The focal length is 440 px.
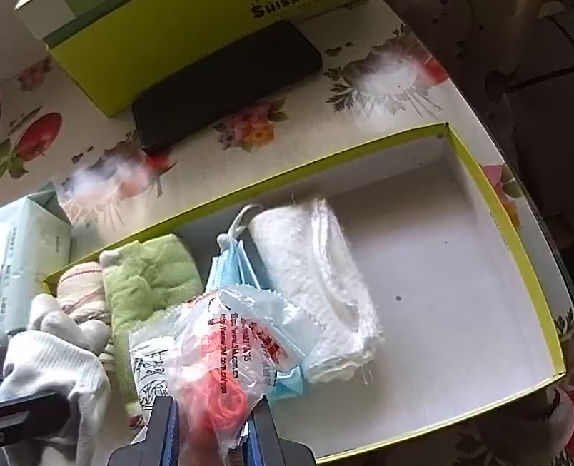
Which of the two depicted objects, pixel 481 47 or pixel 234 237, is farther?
pixel 481 47

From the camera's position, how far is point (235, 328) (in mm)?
120

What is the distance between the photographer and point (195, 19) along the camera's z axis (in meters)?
0.340

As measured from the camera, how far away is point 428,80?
30.2cm

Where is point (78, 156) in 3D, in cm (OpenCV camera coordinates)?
(-19.2, -7.7, 37.6)

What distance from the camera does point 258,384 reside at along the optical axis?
0.362ft

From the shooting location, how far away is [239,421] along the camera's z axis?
102 mm

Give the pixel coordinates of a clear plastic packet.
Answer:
[231, 360]

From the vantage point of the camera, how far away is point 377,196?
0.875 ft

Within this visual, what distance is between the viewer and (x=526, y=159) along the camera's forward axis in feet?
1.524

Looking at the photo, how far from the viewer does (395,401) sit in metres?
0.209

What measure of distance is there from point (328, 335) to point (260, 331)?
0.090 m

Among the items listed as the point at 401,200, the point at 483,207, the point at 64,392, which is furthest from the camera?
the point at 401,200

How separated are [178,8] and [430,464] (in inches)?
14.39

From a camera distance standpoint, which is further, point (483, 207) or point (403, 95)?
point (403, 95)

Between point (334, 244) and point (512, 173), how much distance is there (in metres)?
0.124

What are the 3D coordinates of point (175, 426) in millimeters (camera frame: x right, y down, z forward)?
(-27, 48, 99)

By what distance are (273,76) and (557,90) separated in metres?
0.362
